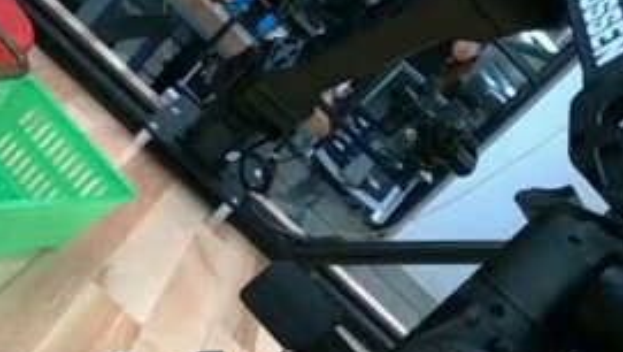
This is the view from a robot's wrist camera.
Q: Does the point at (575, 291) sit beyond the 10 cm mark from the camera? Return JSON.
A: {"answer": true}
Q: Nearer to camera: the point at (529, 113), or the point at (182, 180)? Return JSON.
A: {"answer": "point at (182, 180)"}
Q: the point at (256, 47) further than 100 cm from cam
Return JSON.
A: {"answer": false}
Q: Range to the point at (67, 272) in cm? Return JSON.
A: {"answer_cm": 44.7}
